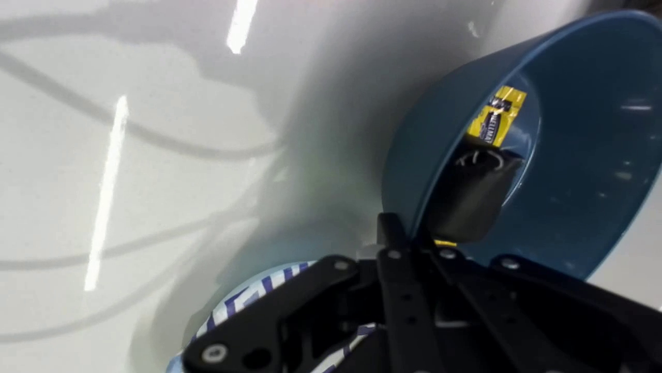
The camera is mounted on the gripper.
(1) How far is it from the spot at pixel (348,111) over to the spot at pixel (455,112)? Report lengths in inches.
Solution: 3.2
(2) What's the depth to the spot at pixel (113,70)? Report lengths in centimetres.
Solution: 14.8
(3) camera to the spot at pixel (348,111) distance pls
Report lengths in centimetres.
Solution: 21.0
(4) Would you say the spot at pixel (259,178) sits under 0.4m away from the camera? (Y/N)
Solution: Y
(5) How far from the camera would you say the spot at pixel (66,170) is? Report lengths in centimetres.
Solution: 15.8
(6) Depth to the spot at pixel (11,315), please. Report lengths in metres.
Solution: 0.177
